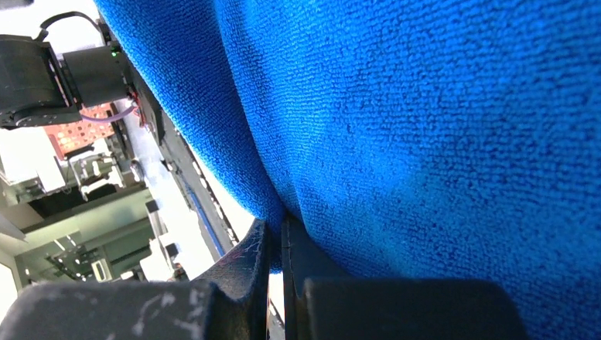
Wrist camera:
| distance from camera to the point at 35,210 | 4363 mm |
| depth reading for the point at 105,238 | 4514 mm |
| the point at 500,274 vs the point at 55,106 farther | the point at 55,106 |
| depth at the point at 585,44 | 46 mm |
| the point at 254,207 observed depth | 127 mm |
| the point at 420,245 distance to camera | 80 mm |
